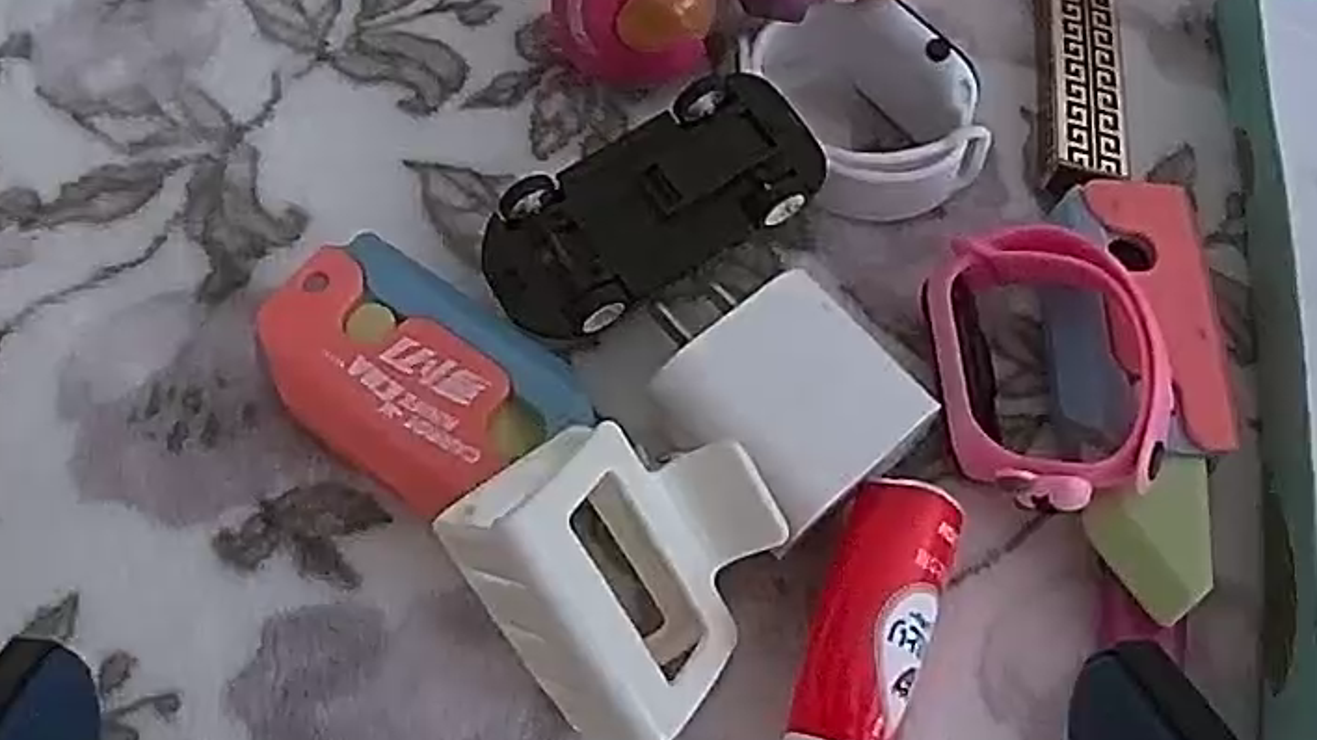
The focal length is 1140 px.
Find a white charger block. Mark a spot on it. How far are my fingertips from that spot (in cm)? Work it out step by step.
Where the fingertips would meet: at (576, 617), depth: about 13.1 cm
White charger block: at (785, 380), depth: about 21.7 cm
Ahead = object depth - fingertip depth = 21.7 - 13.1 = 8.6 cm
Right of the fingertips: about 4.0 cm
Down from the fingertips: about -2.3 cm
Distance = sqrt(ahead^2 + right^2 + down^2) = sqrt(8.6^2 + 4.0^2 + (-2.3)^2) = 9.8 cm
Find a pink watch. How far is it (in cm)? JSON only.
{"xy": [1024, 255], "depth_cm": 23.1}
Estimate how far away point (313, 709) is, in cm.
21.1
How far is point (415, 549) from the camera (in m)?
0.226
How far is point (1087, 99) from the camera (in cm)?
26.5
